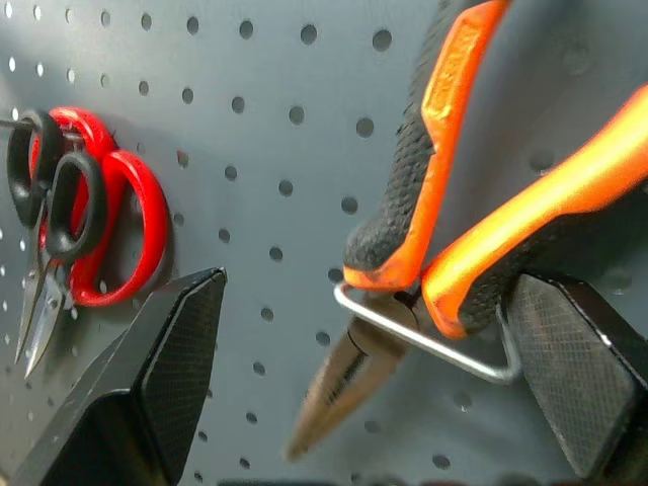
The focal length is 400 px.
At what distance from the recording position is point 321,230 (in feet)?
0.46

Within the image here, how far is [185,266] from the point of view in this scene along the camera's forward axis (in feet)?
0.57

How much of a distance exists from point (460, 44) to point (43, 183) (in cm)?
17.9

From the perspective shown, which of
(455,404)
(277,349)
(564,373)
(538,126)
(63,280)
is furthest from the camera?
(63,280)

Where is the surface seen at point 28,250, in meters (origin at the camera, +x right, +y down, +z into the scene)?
(-0.168, 0.004, 0.225)

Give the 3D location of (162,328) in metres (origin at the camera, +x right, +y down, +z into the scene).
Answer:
(-0.028, 0.015, 0.070)

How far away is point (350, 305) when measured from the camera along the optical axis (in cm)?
10.6

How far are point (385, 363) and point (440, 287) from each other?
30 millimetres

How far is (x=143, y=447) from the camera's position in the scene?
0.06m

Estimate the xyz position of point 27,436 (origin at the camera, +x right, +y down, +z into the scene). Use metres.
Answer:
(-0.207, 0.136, 0.275)

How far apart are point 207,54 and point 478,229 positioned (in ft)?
0.39

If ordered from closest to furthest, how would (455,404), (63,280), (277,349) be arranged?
(455,404), (277,349), (63,280)

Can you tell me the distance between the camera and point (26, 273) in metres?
0.22

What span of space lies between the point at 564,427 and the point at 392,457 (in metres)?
0.09

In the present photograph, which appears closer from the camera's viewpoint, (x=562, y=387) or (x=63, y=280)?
(x=562, y=387)

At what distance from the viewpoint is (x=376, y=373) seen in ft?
0.36

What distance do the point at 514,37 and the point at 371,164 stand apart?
0.05 m

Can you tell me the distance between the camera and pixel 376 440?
0.15 m

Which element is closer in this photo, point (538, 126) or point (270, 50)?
point (538, 126)

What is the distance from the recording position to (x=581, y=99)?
9.9 centimetres

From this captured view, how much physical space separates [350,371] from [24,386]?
265 millimetres

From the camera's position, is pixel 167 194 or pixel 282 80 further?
pixel 167 194

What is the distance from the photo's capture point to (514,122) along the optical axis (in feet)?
0.35
